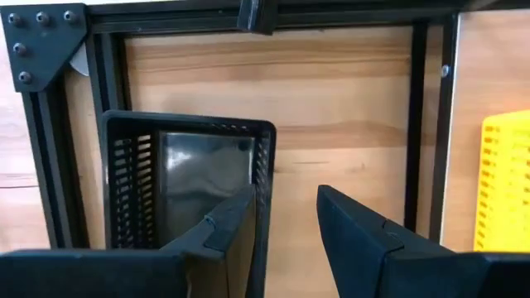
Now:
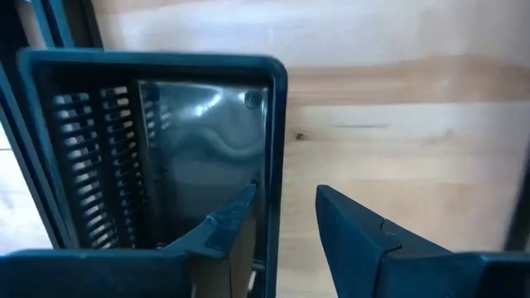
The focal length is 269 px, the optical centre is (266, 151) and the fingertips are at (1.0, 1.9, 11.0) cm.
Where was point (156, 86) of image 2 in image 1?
[173, 136]
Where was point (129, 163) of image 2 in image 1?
[144, 193]
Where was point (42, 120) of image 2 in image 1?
[106, 156]
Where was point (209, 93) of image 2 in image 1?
[214, 142]
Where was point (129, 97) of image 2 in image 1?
[152, 142]
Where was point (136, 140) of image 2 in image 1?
[152, 174]
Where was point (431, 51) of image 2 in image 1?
[347, 118]
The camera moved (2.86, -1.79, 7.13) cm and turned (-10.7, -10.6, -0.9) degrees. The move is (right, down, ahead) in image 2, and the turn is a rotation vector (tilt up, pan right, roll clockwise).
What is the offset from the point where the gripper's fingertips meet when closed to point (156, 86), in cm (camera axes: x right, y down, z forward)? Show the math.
In image 1: (173, 136)
Lens distortion: small
With the camera's turn undone = (173, 136) rotated by (10.7, 10.6, 0.9) degrees = (225, 85)
Shift in x = 225 - 156 = 69 px
Pixels from centre = 225 - 266 = -41 px
Depth = (focal length · move right - pixels from centre · move ahead) / shift = (269 · 2.86 - (-41) · 7.13) / 69 = (769.34 - (-292.33)) / 69 = 1061.67 / 69 = 15.4 cm
Right of the camera = (x - centre x) · depth / focal length = (156 - 266) · 15.4 / 269 = -6.3 cm
Down from the camera = (y - centre y) · depth / focal length = (86 - 151) · 15.4 / 269 = -3.7 cm
From the fingertips = (right, down, depth) - fingertips = (-6.3, -3.7, 15.4) - (1.0, 1.9, 11.0) = (-7.3, -5.6, 4.4) cm
Between the fingers? no
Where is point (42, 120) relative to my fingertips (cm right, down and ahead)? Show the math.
In image 1: (106, 156)
Lens distortion: small
With the camera's turn undone = (106, 156) rotated by (10.7, 10.6, 0.9) degrees = (166, 105)
Shift in x = 166 - 42 = 124 px
Pixels from centre = 166 - 266 = -100 px
Depth = (focal length · move right - pixels from centre · move ahead) / shift = (269 · 2.86 - (-100) · 7.13) / 124 = (769.34 - (-713)) / 124 = 1482.34 / 124 = 12.0 cm
Right of the camera ≈ -10.2 cm
Down from the camera ≈ -1.4 cm
From the fingertips = (right, down, depth) - fingertips = (-10.2, -1.4, 12.0) - (1.0, 1.9, 11.0) = (-11.2, -3.3, 1.0) cm
Between the fingers? no
